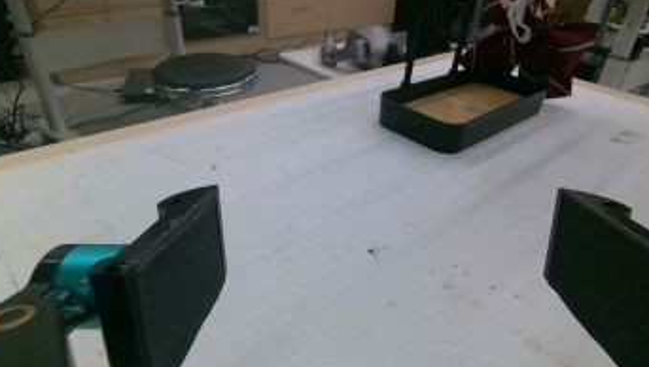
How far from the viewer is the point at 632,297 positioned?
0.07 m

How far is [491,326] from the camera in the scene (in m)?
0.21

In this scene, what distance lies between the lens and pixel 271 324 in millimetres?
208

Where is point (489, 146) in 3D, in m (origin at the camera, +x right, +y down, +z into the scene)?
(0.160, -0.036, 0.390)

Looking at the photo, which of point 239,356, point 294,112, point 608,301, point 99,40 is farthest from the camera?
point 99,40

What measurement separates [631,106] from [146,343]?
0.62m

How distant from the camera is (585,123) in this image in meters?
0.45

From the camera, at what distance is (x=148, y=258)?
2.64 inches

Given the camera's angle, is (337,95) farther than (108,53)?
No

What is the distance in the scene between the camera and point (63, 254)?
0.254ft

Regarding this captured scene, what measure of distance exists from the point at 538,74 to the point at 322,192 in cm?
34.2

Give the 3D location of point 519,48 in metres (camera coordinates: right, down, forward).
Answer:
(0.232, -0.161, 0.477)

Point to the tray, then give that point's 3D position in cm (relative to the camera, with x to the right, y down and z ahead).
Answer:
[436,135], at (10.2, -4.4, 36.8)

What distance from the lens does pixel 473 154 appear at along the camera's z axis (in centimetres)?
37.3

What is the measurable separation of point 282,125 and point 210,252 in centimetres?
32.6

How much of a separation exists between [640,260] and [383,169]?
278mm

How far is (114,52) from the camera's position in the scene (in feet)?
5.59

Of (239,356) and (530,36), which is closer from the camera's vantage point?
(239,356)
